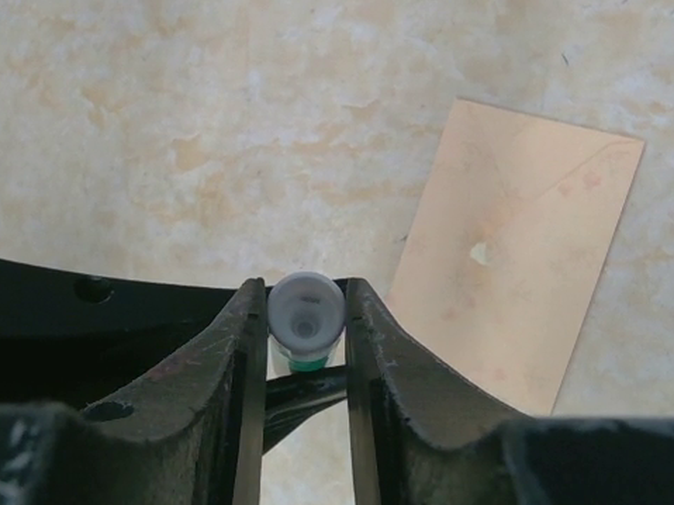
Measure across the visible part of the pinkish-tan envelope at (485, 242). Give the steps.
Actual span ≈ 11.0 cm
Edges: (415, 218), (595, 281)
Span in pixels = √((595 − 415)² + (281 − 218)²) = 191 px
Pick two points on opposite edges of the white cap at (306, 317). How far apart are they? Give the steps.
Actual span ≈ 2.1 cm
Edges: (306, 272), (306, 360)
Span in pixels = 360 − 272 = 88 px
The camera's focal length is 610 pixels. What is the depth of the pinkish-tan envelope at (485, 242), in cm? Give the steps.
Distance = focal length × actual span ÷ span in pixels = 610 × 11.0 ÷ 191 = 35.1 cm
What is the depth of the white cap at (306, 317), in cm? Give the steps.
Distance = focal length × actual span ÷ span in pixels = 610 × 2.1 ÷ 88 = 14.6 cm
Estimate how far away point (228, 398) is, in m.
0.08
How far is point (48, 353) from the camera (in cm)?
14.6
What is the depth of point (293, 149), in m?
0.43
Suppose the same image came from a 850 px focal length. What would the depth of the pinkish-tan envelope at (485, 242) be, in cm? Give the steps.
Distance = focal length × actual span ÷ span in pixels = 850 × 11.0 ÷ 191 = 49.0 cm
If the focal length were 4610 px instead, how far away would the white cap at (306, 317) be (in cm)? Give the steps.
Distance = focal length × actual span ÷ span in pixels = 4610 × 2.1 ÷ 88 = 110.0 cm
